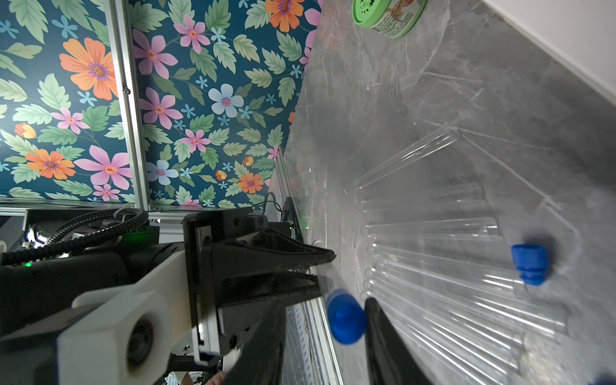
From the look of it, the spot at column 392, row 106 is 25.6 cm from the camera.
The actual distance between the spot at column 354, row 183 and the spot at column 346, row 113 is close to 11.3 cm.
The Euclidean distance from the spot at column 392, row 106 to the spot at column 255, row 340 measures 25.3 cm.
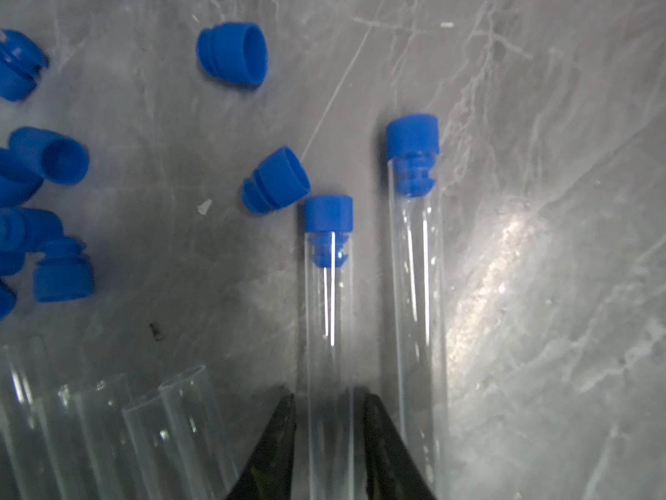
From the look of it, the spot at column 291, row 294 is 9.9 cm from the camera.
The actual distance between the spot at column 26, row 28 and the spot at column 330, row 221 is close to 14.1 cm.
The Euclidean distance from the spot at column 488, row 115 to the spot at column 135, row 358 measures 14.9 cm.
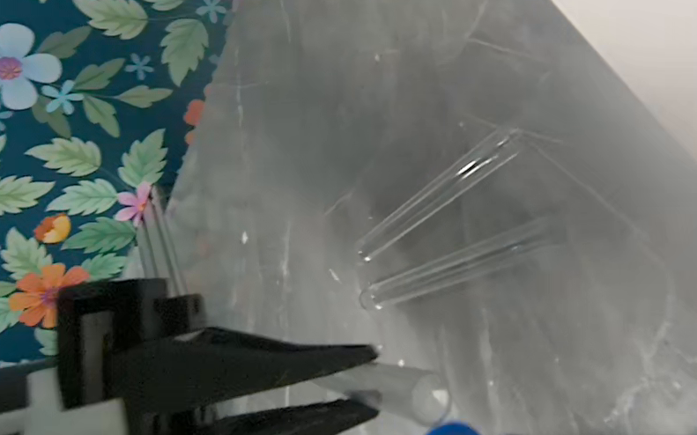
From the look of it, the spot at column 185, row 178 is 69.3 cm from the camera.
The actual distance between the spot at column 219, row 239 and the spot at column 625, row 312 is close to 42.1 cm.
The Euclidean distance from the spot at column 285, row 27 to the spot at column 54, row 33 measures 28.9 cm.
